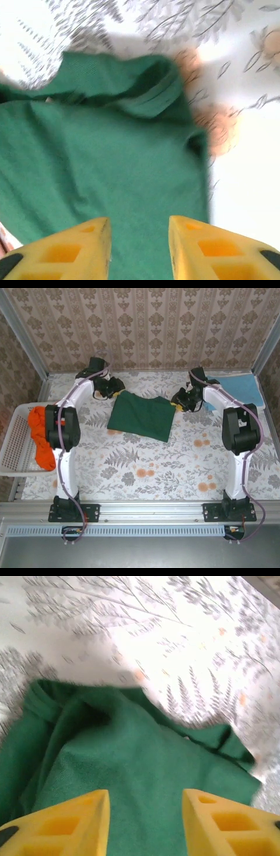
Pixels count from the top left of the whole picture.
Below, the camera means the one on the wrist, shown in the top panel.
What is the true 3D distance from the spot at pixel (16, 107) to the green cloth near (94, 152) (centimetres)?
10.2 centimetres
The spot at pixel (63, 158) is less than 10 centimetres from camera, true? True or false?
false
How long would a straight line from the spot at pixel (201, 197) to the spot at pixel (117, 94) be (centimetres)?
8.0 centimetres
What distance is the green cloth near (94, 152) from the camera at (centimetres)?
15.3 centimetres
